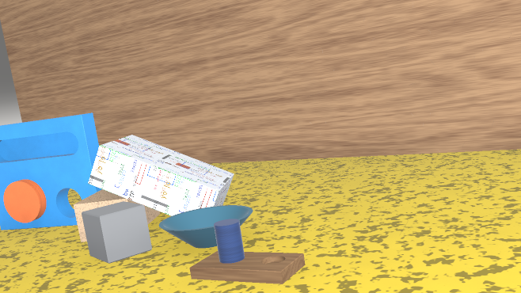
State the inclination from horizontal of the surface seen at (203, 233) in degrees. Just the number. 44
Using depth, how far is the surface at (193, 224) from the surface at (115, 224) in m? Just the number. 0.08
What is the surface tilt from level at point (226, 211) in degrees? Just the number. 42
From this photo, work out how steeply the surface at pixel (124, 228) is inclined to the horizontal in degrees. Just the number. 90
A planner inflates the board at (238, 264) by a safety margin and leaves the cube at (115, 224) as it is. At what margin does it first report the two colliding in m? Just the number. 0.10
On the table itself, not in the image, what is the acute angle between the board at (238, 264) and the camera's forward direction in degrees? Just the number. 61
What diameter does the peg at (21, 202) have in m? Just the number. 0.05
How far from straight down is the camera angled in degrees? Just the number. 84
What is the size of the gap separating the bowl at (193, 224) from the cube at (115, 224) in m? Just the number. 0.01
